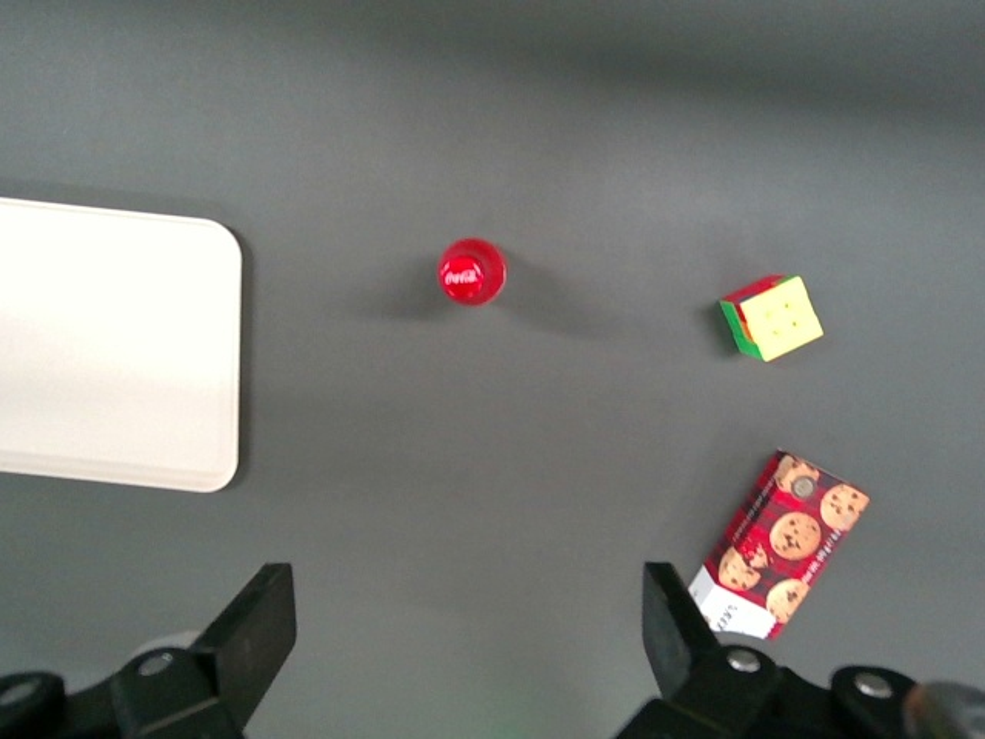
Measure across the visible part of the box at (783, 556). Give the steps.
Real size ≈ 9.6 cm
Edge pixels: (731, 522), (816, 579)
Apparent size = sqrt((816 - 731)^2 + (579 - 522)^2) = 102 px
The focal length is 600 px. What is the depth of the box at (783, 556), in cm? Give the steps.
Distance from the camera = focal length * real size / apparent size = 600 * 9.6 / 102 = 56.5 cm
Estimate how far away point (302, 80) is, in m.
0.53
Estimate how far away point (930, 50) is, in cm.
52.4
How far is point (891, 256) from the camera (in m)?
0.56
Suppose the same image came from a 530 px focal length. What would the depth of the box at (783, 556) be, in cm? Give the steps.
Distance from the camera = focal length * real size / apparent size = 530 * 9.6 / 102 = 49.9 cm
